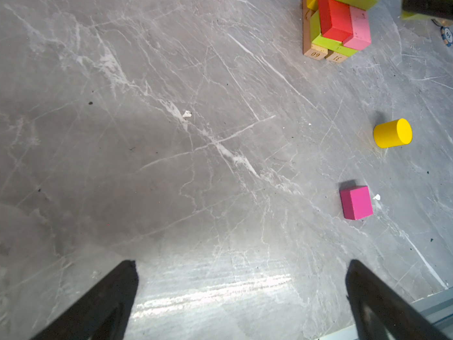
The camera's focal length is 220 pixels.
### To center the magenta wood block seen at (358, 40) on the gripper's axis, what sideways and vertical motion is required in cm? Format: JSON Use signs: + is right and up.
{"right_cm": 13.0, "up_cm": 7.9}

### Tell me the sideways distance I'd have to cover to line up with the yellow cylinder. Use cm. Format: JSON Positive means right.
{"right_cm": 18.7}

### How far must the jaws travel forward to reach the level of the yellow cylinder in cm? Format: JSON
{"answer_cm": 18.1}

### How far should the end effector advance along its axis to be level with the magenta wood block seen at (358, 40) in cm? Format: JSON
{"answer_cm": 19.8}

